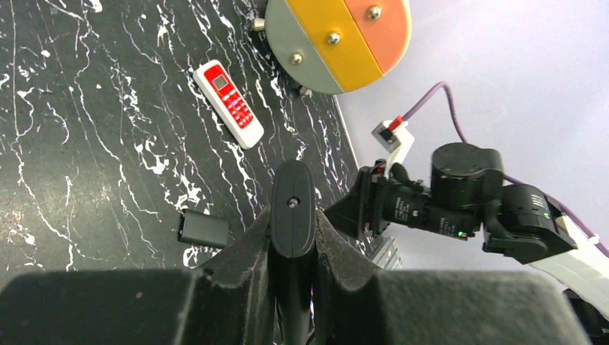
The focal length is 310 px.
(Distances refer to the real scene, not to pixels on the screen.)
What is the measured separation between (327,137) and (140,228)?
0.473 metres

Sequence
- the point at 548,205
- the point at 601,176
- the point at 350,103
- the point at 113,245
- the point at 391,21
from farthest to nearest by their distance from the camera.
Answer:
the point at 350,103
the point at 601,176
the point at 391,21
the point at 548,205
the point at 113,245

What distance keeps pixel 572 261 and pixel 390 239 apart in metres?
0.515

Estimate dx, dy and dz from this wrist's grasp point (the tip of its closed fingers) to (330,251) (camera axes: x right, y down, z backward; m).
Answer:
(0.011, 0.004, 0.060)

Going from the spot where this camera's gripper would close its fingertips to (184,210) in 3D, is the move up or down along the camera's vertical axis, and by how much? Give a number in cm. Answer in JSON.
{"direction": "down", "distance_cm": 2.4}

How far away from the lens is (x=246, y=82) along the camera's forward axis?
522 mm

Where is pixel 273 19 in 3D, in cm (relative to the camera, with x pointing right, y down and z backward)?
(-4.2, -26.5, -52.3)

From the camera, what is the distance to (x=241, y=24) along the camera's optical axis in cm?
54.8

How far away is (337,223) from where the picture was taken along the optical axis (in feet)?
1.491

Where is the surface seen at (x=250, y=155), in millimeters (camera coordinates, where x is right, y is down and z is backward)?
(-76, -31, -486)

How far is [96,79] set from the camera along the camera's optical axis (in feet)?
1.055

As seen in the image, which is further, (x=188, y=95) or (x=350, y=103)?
(x=350, y=103)

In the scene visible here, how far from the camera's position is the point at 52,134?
0.912 ft

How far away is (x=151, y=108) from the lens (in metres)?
0.365

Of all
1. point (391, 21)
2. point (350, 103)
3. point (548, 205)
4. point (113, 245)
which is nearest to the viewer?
point (113, 245)

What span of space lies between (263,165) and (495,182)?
1.056ft

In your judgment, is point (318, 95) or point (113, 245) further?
point (318, 95)

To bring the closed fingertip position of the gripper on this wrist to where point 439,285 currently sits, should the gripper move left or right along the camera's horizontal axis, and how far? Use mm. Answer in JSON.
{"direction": "right", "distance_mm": 17}

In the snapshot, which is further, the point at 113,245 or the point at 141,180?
the point at 141,180

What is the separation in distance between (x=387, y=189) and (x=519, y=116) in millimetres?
450

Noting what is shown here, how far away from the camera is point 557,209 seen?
0.364 m

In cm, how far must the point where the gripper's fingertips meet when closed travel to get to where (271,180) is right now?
36.7

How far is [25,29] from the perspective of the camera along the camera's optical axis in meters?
0.281

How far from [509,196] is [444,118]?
1.336ft

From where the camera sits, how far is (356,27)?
504 mm

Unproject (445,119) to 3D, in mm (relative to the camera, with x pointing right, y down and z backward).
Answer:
(345, -131, -727)

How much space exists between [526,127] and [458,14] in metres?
0.282
